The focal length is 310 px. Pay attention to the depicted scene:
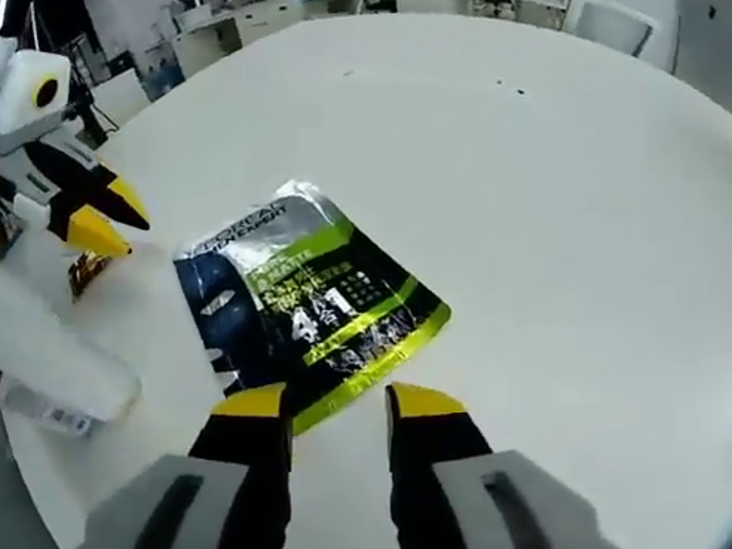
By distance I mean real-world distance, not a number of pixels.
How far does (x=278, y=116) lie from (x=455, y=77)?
0.222m

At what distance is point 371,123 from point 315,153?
0.211ft

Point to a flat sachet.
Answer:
(309, 294)

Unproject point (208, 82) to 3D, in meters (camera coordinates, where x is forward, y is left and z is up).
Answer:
(0.479, 0.311, 0.380)

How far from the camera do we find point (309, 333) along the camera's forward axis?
0.156 m

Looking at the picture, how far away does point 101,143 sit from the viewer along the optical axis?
51.9cm

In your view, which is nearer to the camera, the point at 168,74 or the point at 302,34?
the point at 302,34

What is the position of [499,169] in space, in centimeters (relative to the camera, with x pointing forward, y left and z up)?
(21.2, -10.2, 7.6)

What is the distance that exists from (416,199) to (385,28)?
59.0 cm

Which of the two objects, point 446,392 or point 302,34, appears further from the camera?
point 302,34

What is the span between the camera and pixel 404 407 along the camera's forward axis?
9.1 centimetres

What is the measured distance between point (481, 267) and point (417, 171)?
9.4 cm

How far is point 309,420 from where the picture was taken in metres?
0.131

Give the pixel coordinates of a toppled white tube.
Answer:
[27,336]

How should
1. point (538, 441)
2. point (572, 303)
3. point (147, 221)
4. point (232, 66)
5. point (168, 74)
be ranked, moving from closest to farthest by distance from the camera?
point (538, 441) → point (572, 303) → point (147, 221) → point (232, 66) → point (168, 74)

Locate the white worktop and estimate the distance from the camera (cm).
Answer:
(584, 187), 19.2 cm

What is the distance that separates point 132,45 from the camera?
86.37 inches

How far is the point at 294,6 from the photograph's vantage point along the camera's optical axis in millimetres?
1711

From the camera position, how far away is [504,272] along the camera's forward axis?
0.163 m

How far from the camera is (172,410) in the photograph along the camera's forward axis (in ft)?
0.451
